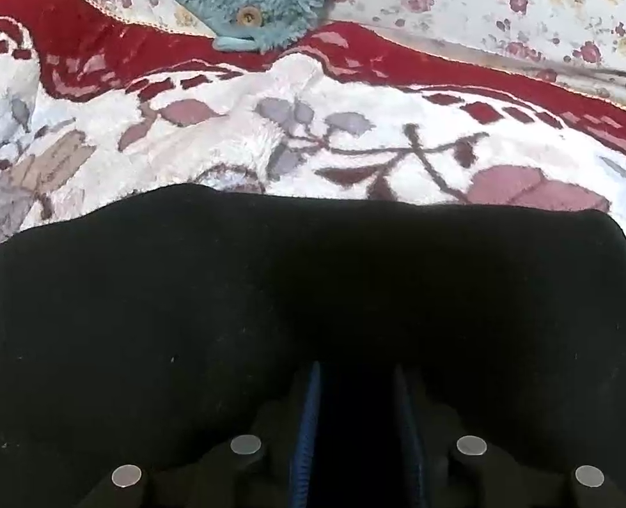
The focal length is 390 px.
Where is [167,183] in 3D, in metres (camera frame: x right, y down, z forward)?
(-0.073, -0.036, 0.185)

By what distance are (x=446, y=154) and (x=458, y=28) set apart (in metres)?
0.216

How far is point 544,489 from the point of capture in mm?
59

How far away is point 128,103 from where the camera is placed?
10.37 inches

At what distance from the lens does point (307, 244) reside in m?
0.120

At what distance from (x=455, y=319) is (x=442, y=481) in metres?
0.051

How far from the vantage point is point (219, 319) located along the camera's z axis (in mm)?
111

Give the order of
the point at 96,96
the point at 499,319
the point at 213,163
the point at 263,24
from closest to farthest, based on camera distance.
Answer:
the point at 499,319 → the point at 213,163 → the point at 96,96 → the point at 263,24

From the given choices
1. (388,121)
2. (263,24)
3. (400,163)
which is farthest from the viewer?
(263,24)

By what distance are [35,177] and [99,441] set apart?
20.7 cm

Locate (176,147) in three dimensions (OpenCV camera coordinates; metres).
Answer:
(-0.078, -0.061, 0.209)

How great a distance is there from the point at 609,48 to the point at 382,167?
33.2cm

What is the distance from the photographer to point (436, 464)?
69 mm

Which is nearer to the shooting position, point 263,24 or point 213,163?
point 213,163

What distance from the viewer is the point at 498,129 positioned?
223mm

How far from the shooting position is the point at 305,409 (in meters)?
0.088

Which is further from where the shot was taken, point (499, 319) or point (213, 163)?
point (213, 163)

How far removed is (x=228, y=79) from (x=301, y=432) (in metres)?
0.263

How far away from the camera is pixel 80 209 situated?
0.183 metres

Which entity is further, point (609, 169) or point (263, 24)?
point (263, 24)

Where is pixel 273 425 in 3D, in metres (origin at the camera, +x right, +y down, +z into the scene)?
(-0.010, 0.039, 0.085)

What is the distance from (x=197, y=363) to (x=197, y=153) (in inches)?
4.60

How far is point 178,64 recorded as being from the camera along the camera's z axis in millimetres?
309
